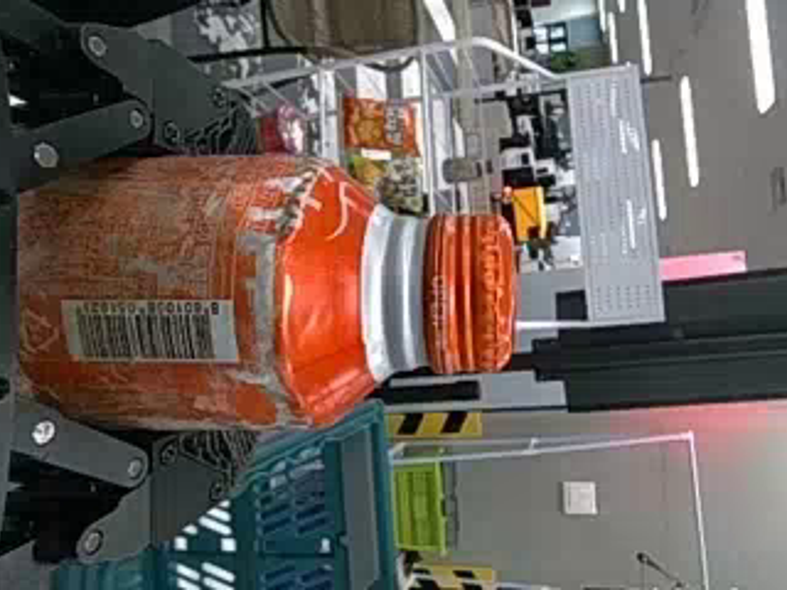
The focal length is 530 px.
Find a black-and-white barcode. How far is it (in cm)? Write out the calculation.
Location: (119, 330)
Edges: (150, 301), (150, 360)
Size in the image = 360 - 301 = 59 px
Physical size ≈ 1.3 cm
Depth = focal length × physical size / size in the image = 530 × 1.3 / 59 = 11.7 cm
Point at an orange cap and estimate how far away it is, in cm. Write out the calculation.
Location: (470, 274)
Edges: (469, 217), (469, 369)
Size in the image = 369 - 217 = 152 px
Physical size ≈ 3.7 cm
Depth = focal length × physical size / size in the image = 530 × 3.7 / 152 = 12.9 cm
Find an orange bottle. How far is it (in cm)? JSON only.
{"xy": [234, 293], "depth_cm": 10.9}
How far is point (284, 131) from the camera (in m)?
1.50
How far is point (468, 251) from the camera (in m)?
0.13
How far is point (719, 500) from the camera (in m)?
2.00
